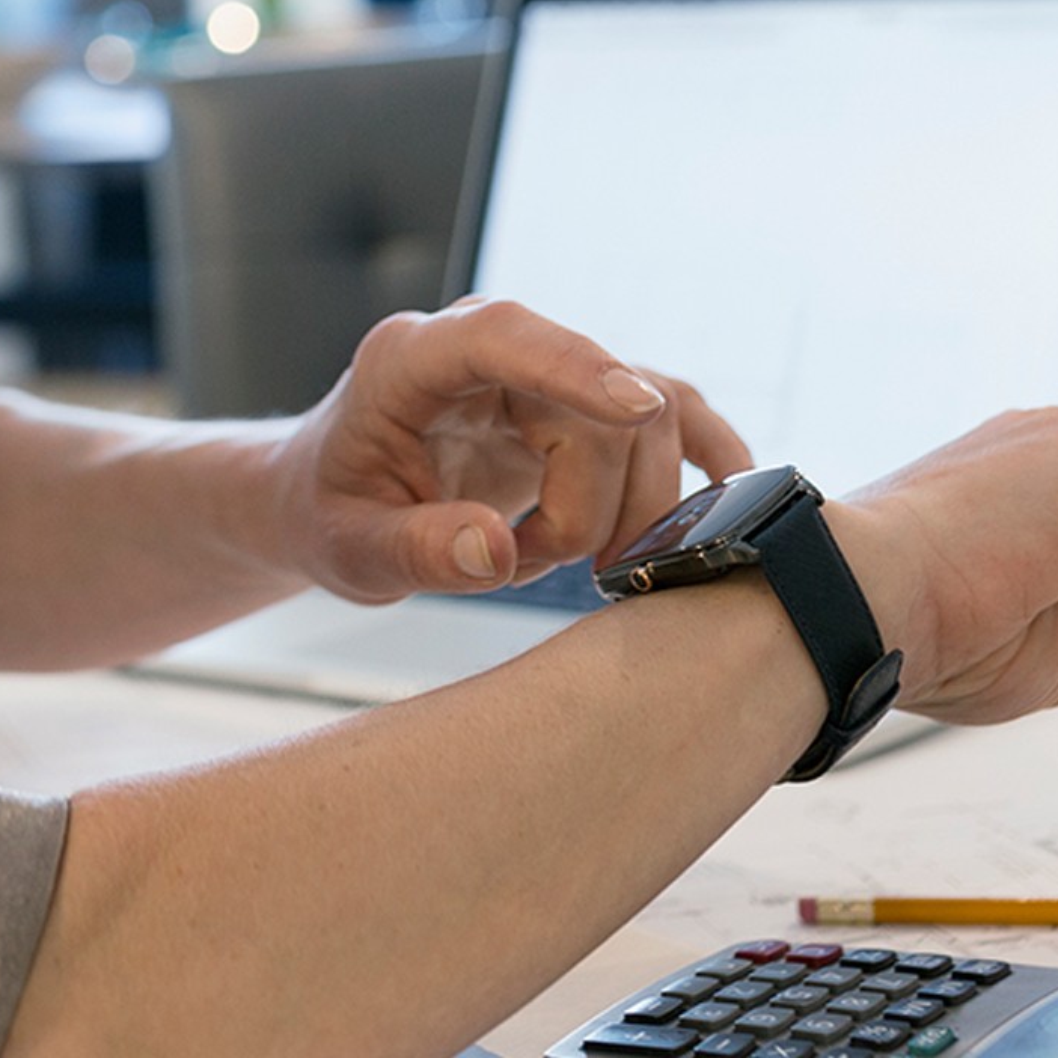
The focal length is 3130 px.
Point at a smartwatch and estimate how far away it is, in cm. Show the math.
Pixel: (798, 584)
Edges: (689, 499), (886, 712)
Size in pixels = sqrt((886 - 689)^2 + (712 - 499)^2) = 290 px
True size ≈ 6.0 cm
Distance from the camera = focal length * true size / size in pixels = 3130 * 6.0 / 290 = 64.8 cm
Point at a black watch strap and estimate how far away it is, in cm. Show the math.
Pixel: (828, 630)
Edges: (798, 499), (855, 742)
Size in pixels = sqrt((855 - 798)^2 + (742 - 499)^2) = 250 px
True size ≈ 5.2 cm
Distance from the camera = focal length * true size / size in pixels = 3130 * 5.2 / 250 = 65.1 cm
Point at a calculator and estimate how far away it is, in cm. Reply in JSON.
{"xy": [948, 1004], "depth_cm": 62.6}
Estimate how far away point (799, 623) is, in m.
0.641
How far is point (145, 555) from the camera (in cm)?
93.0
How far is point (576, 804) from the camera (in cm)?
60.9
